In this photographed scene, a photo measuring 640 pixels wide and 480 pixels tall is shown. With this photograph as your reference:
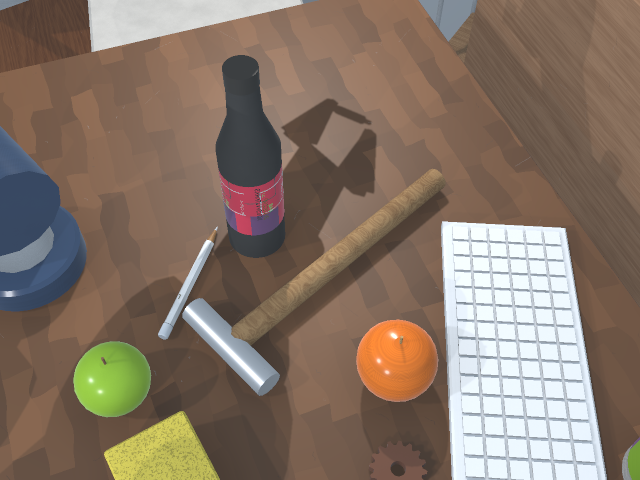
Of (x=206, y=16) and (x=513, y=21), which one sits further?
(x=206, y=16)

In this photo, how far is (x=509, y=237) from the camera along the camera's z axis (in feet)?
2.537

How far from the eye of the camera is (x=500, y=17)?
3.617 feet

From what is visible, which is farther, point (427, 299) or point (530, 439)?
point (427, 299)

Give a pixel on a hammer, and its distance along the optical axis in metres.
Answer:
(301, 288), 0.726 metres

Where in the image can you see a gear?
(397, 458)

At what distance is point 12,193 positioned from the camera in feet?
2.065

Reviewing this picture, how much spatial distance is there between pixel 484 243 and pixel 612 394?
18.9 centimetres

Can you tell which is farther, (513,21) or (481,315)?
(513,21)

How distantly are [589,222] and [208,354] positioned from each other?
595mm

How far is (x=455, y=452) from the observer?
64.3 cm

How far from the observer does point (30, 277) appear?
718 mm

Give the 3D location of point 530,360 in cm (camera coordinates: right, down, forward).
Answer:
(19.6, 11.2, 69.5)

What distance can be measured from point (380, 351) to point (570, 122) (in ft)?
1.741

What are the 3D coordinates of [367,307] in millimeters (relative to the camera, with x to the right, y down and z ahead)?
(47, 67, 743)

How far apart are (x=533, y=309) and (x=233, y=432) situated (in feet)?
1.016

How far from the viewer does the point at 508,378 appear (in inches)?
26.92

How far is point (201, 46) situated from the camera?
3.178 feet

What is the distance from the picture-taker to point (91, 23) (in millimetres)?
1514
